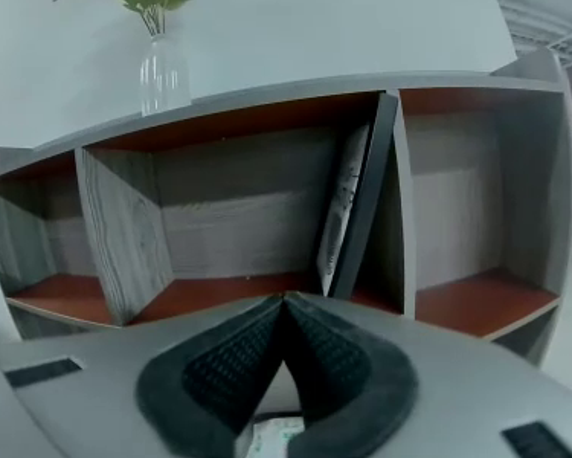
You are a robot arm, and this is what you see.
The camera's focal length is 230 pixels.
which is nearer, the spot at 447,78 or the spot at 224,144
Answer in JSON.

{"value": "spot at 447,78"}

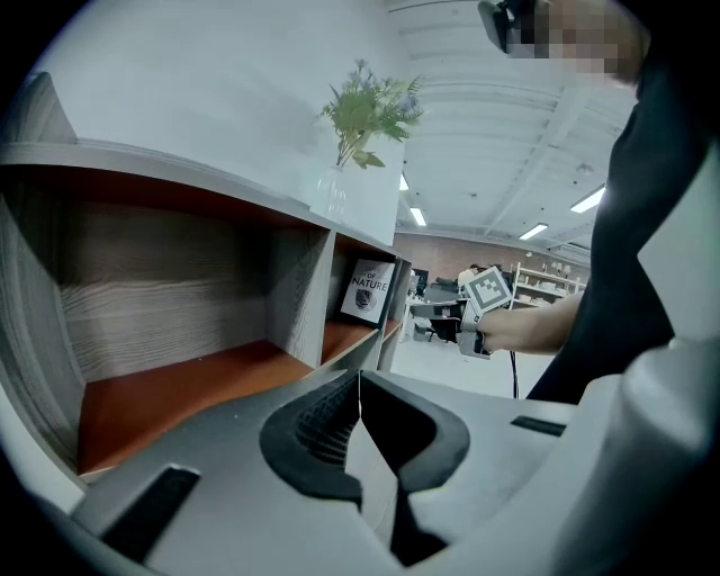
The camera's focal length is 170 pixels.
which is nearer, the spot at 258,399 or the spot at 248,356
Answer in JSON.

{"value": "spot at 258,399"}

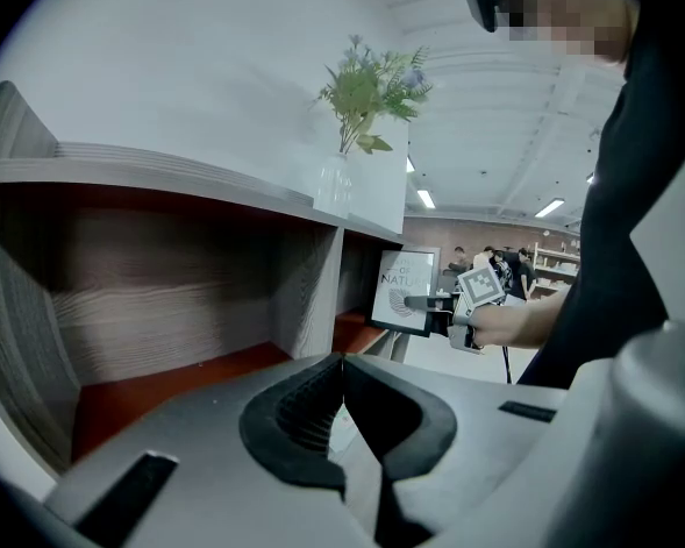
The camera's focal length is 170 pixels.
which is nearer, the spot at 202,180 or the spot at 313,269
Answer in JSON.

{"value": "spot at 202,180"}

